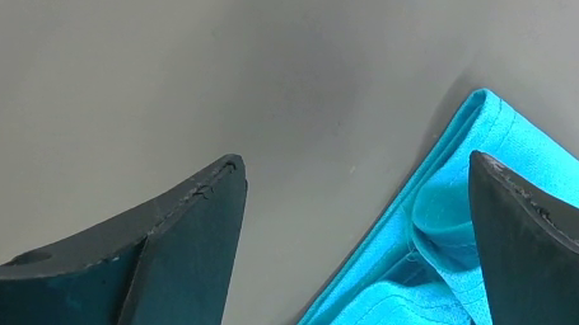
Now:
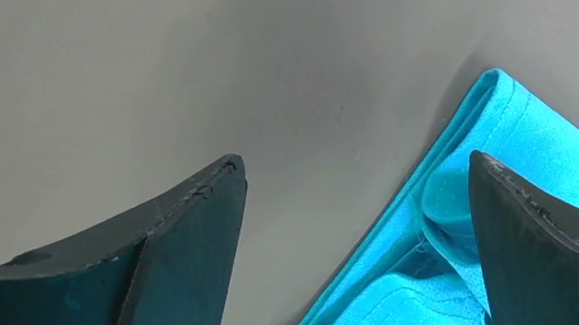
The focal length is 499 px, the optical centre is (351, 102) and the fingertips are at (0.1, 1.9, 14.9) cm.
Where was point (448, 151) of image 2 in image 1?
[438, 166]
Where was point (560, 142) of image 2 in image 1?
[544, 159]
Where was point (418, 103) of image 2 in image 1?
[410, 119]
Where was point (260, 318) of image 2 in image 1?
[256, 322]
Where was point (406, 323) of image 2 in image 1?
out of view
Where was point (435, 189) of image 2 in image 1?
[426, 201]
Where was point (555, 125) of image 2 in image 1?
[539, 142]
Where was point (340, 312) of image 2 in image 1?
[333, 318]
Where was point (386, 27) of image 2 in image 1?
[381, 47]
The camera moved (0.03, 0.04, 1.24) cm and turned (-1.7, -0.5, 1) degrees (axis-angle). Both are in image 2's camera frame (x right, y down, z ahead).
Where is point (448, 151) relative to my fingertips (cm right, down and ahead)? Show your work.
Same point in image 1: (438, 166)
Lens distortion: small
Without the rotation = (438, 166) rotated by (1.7, 0.5, -1) degrees = (443, 150)
Shift in x = 443 − 448 = -5 px, too small to triangulate
Depth ≈ 20.5 cm
Right of the camera = (x − centre x) × depth / focal length = (448 − 351) × 20.5 / 499 = 4.0 cm
Down from the camera = (y − centre y) × depth / focal length = (151 − 102) × 20.5 / 499 = 2.0 cm
From the fingertips = (right, down, depth) − fingertips = (4.0, 2.0, 20.5) − (0.1, 1.9, 14.9) = (3.9, 0.1, 5.6) cm
Is that point where the fingertips would close? no
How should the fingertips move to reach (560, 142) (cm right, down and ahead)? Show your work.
Same point in image 1: (544, 159)
Lens distortion: small
Without the rotation = (544, 159) rotated by (1.7, 0.5, -1) degrees = (549, 141)
Shift in x = 549 − 560 = -11 px
Pixels from centre = 549 − 351 = 198 px
Depth = (focal length × move right − pixels from centre × move ahead) / shift = (499 × 0.03 − 198 × 1.24) / (-11) = (14.97 − 245.52) / (-11) = -230.55 / (-11) = 21.0 cm
Right of the camera = (x − centre x) × depth / focal length = (560 − 351) × 21.0 / 499 = 8.8 cm
Down from the camera = (y − centre y) × depth / focal length = (142 − 102) × 21.0 / 499 = 1.7 cm
From the fingertips = (right, down, depth) − fingertips = (8.8, 1.7, 21.0) − (0.1, 1.9, 14.9) = (8.7, -0.2, 6.1) cm
Is that point where the fingertips would close? no
